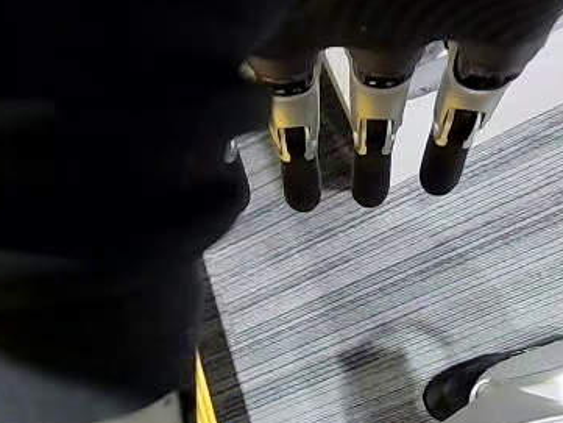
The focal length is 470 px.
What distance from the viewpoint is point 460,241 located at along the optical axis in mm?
533

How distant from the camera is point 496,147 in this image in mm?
551

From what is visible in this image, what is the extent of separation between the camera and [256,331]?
2.045 feet

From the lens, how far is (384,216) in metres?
0.591

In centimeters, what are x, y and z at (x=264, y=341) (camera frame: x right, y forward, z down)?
(-2.5, 61.5, 17.4)

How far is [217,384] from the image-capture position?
62.6 centimetres

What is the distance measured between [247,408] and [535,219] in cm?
43.0

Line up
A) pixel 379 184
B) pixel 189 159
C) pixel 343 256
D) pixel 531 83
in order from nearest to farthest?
pixel 189 159 → pixel 379 184 → pixel 531 83 → pixel 343 256

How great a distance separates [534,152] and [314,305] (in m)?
0.326

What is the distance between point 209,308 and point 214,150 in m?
0.632

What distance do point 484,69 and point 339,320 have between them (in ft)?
1.656

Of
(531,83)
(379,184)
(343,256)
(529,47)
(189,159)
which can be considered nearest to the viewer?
(189,159)

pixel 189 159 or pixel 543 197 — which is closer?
pixel 189 159

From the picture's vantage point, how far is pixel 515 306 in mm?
483

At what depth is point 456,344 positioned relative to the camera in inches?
19.76

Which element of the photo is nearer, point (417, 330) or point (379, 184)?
point (379, 184)

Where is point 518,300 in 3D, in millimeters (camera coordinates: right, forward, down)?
(262, 483, 97)

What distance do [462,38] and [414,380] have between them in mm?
506

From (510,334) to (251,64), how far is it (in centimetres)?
47.8

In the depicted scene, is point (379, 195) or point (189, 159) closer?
point (189, 159)

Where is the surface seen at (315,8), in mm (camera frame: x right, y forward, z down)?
(5, 71, -28)

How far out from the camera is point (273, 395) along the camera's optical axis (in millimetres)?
587

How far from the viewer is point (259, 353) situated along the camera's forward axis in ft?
2.010
